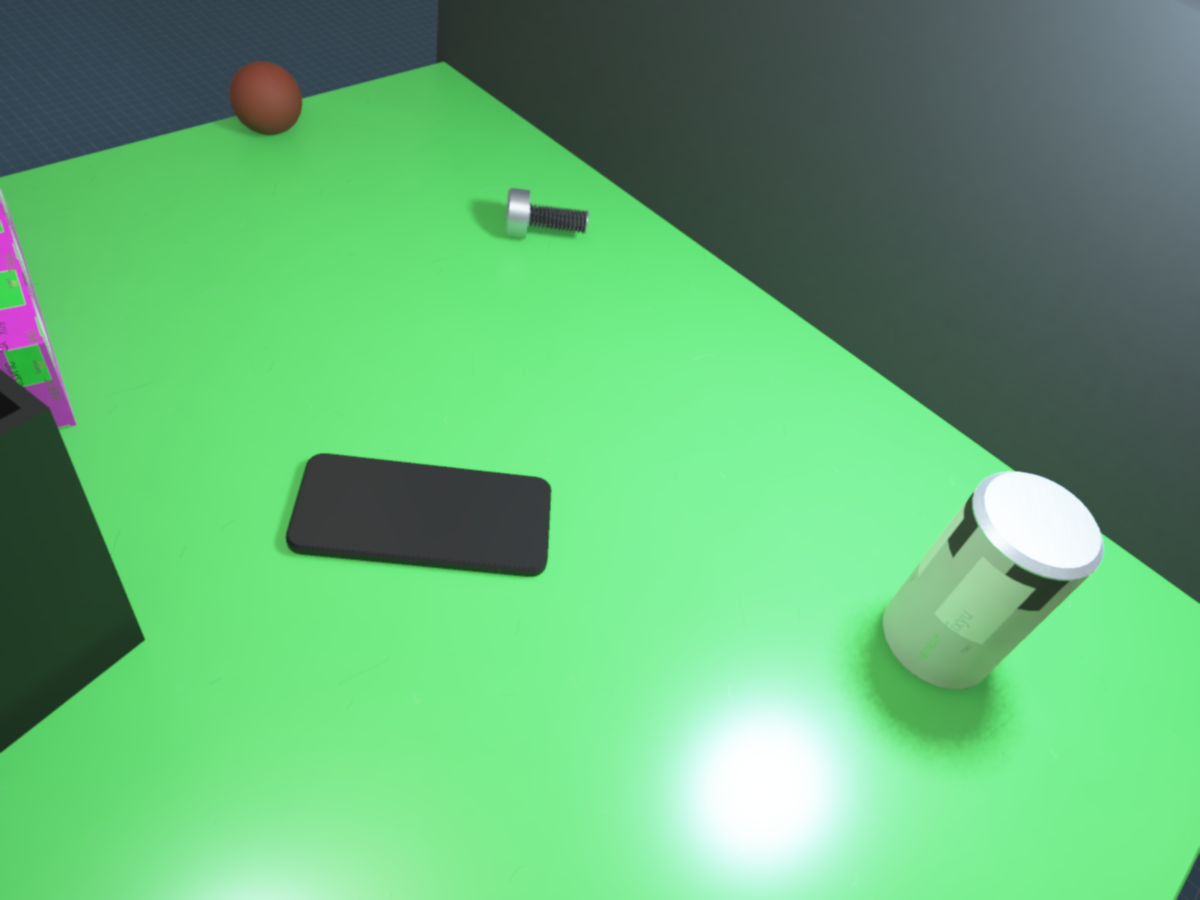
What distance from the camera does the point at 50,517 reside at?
35.8cm

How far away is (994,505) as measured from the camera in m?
0.446

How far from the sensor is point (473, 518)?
0.528m

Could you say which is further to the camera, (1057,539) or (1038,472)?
(1038,472)

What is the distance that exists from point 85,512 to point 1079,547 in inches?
17.65

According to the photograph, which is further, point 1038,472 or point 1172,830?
point 1038,472

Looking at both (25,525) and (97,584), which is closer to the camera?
(25,525)

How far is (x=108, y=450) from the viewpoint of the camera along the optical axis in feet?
1.728

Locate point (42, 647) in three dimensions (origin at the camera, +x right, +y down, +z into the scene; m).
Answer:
(-0.243, 0.086, 0.395)

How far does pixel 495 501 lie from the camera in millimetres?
539

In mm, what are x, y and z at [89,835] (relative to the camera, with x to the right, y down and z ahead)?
(-222, 168, 393)

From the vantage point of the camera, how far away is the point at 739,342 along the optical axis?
0.687 m

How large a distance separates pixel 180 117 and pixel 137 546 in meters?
1.721

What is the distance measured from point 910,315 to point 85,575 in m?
0.535

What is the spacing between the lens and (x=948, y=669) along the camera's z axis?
0.496m

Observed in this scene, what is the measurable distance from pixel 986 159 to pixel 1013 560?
0.269m

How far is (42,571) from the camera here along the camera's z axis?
370mm
